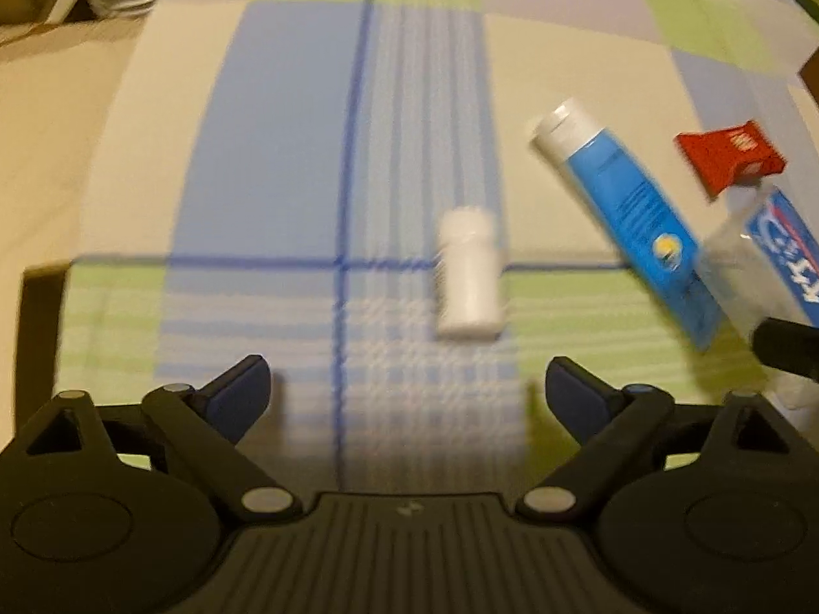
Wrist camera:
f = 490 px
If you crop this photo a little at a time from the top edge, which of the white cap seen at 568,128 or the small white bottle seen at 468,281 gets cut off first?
The white cap.
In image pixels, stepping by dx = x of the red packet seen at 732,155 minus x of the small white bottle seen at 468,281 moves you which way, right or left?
Right.
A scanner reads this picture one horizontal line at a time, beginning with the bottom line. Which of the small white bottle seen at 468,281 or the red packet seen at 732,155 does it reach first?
The small white bottle.
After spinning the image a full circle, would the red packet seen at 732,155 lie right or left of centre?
Right.
